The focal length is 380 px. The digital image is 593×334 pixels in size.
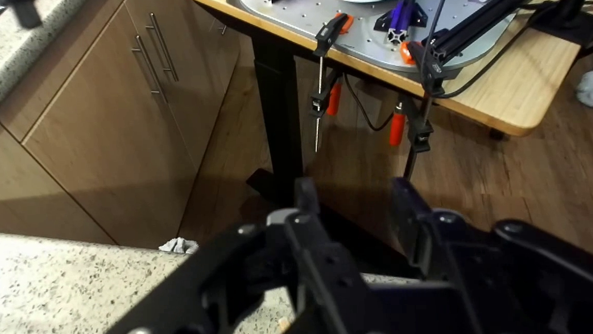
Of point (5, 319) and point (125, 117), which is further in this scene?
point (125, 117)

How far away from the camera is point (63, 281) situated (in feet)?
1.082

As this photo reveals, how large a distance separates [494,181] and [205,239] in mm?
1070

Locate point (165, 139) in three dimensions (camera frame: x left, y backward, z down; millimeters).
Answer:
(373, -1065, -77)

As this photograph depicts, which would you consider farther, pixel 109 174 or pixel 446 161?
pixel 446 161

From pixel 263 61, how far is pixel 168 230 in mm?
627

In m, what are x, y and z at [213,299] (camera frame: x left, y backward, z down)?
(0.023, -0.103, 0.036)

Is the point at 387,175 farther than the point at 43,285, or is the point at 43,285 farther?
the point at 387,175

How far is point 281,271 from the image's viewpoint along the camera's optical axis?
0.094 metres

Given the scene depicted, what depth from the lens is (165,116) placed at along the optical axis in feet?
3.476

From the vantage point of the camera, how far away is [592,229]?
4.205ft

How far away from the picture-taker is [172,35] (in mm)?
1054

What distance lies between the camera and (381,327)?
7.3cm

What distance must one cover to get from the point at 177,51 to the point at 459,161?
3.612 feet

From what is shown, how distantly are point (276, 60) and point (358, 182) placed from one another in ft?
2.528

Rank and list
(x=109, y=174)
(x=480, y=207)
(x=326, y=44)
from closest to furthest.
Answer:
(x=326, y=44) → (x=109, y=174) → (x=480, y=207)

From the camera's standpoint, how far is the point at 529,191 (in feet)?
4.535

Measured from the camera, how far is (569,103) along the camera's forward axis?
5.423 ft

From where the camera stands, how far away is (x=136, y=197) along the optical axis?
3.046 feet

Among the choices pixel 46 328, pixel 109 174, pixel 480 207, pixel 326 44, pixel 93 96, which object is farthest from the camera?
pixel 480 207

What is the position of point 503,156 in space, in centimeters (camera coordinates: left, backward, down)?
(-79.7, -148.8, -4.1)

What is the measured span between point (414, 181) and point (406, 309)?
1.418m

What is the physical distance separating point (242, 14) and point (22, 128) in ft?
1.270
